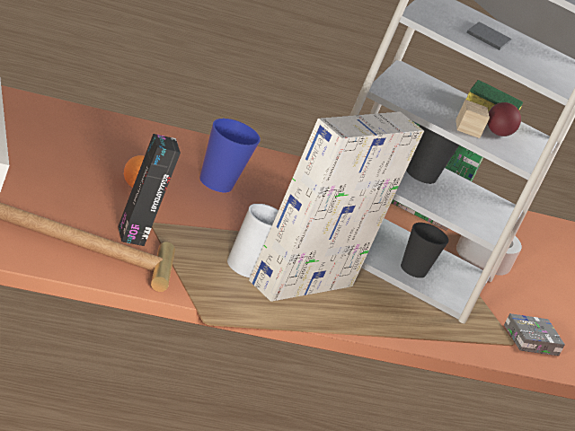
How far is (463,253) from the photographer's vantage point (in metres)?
3.214

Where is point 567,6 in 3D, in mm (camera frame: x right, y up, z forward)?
(434, 324, 2761)

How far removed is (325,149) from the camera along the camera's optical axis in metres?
2.721

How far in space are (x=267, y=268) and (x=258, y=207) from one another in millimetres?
107

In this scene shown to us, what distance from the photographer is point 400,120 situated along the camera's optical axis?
9.286 ft

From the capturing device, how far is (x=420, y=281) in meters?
3.052

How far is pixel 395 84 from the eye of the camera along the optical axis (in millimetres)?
2988

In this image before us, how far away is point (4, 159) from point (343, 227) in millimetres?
590

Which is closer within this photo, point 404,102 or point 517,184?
point 404,102

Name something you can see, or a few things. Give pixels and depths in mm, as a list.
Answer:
- mug [252, 238]: 2844 mm
- ball [504, 119]: 2927 mm

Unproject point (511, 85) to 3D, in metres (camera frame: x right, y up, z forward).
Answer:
(0.832, 0.482, 6.612)

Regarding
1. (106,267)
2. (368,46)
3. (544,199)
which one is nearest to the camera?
(106,267)

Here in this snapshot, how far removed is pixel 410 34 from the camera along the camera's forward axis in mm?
3060

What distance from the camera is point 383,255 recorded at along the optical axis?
10.115 ft

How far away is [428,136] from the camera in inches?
118.21

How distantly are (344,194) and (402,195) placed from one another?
0.212 metres

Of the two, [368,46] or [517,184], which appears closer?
[517,184]

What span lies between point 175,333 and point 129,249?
1.623 m
